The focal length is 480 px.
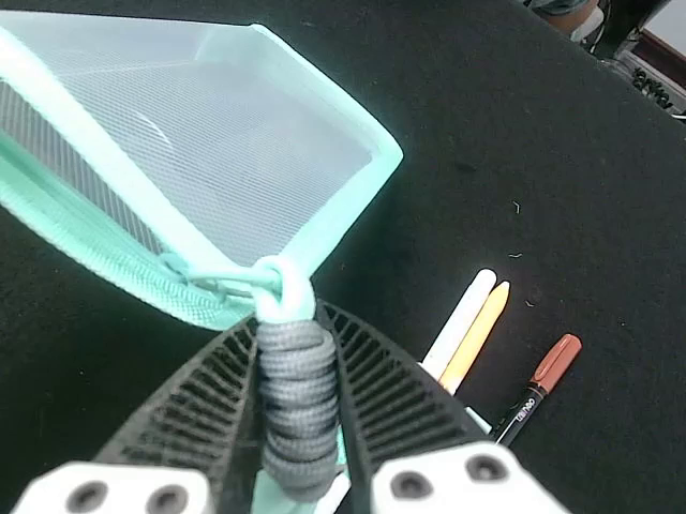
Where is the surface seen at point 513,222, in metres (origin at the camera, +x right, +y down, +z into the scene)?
(0.102, -0.022, 0.305)

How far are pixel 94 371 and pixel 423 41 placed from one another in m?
0.288

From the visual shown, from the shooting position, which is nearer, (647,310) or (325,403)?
(325,403)

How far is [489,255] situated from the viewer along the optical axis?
29.4cm

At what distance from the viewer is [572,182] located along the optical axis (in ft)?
1.061

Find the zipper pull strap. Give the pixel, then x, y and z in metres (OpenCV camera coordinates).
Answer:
[287, 402], at (-0.014, 0.032, 0.107)

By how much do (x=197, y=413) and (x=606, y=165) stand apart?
329mm

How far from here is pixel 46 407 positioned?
0.220 metres

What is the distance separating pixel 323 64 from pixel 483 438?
0.928 ft

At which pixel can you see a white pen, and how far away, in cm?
(461, 316), 27.5 cm

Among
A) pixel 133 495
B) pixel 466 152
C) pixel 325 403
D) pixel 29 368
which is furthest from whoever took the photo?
pixel 466 152

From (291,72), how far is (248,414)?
0.819 feet

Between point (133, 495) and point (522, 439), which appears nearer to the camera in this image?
point (133, 495)

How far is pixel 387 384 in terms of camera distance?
99 millimetres

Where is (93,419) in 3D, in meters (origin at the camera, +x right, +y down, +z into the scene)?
(-0.118, 0.074, 0.222)

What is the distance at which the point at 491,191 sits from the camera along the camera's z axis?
0.310 meters

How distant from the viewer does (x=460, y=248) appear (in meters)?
0.292

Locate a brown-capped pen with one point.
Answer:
(545, 372)

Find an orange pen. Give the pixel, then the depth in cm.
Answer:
[479, 330], 27.3 cm

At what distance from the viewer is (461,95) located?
1.081 feet

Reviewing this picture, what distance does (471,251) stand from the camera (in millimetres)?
293
